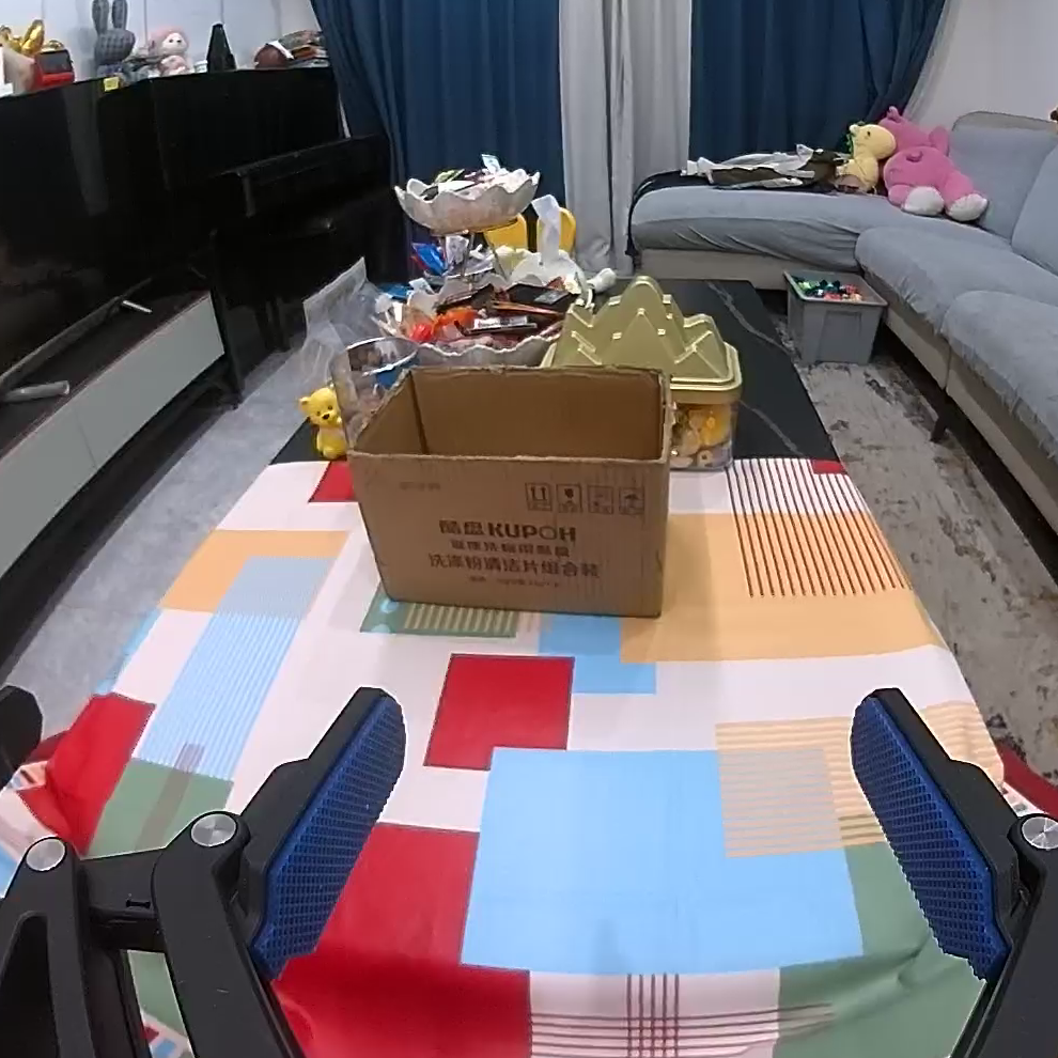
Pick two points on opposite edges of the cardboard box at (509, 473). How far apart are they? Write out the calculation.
Actual span ≈ 20.9 cm
Edge pixels: (503, 608), (514, 368)
Span in the image = √((514 - 503)² + (608 - 368)²) = 240 px
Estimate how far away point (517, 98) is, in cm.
236.8
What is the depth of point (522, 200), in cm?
79.7
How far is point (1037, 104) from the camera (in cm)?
191.5
